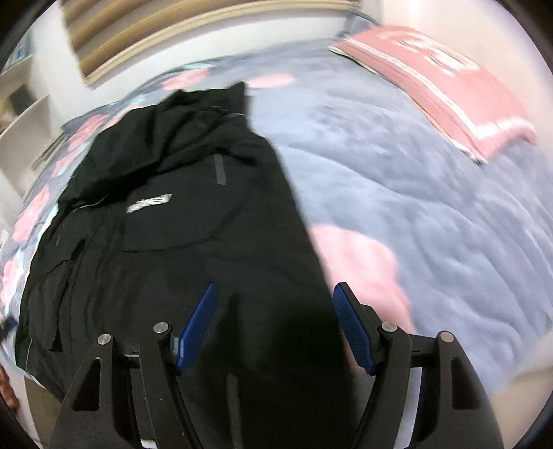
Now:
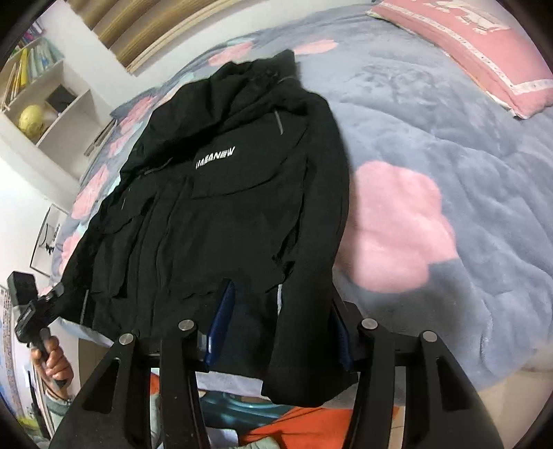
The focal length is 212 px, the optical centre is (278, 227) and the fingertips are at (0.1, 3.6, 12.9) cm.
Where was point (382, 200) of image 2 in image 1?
[331, 274]
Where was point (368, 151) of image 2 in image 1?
[317, 211]
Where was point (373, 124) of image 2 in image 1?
[323, 176]
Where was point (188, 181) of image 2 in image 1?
[119, 229]
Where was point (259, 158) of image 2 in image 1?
[194, 212]
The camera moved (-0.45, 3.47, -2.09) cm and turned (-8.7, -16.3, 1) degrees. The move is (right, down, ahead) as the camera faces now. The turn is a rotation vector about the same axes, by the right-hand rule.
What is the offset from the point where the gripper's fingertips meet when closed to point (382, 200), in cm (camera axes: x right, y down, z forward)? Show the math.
In image 1: (331, 274)
Lens distortion: too large to triangulate
Depth by eye: about 16.3 cm
Right of the camera: about 8.8 cm
Down from the camera: about -2.3 cm
Offset = (right, down, depth) - fingertips = (8.8, -2.3, 16.3) - (0.1, 3.6, 12.9) = (8.7, -5.9, 3.4) cm
If I closed now, would that point be between the fingertips? no
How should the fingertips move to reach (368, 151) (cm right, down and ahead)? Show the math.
In image 1: (317, 211)
Lens distortion: too large to triangulate
Depth by eye: about 19.7 cm
Right of the camera: about 9.5 cm
Down from the camera: about -8.0 cm
Offset = (right, down, depth) - fingertips = (9.5, -8.0, 19.7) - (0.1, 3.6, 12.9) = (9.4, -11.6, 6.8) cm
If I closed now, would that point be between the fingertips? no
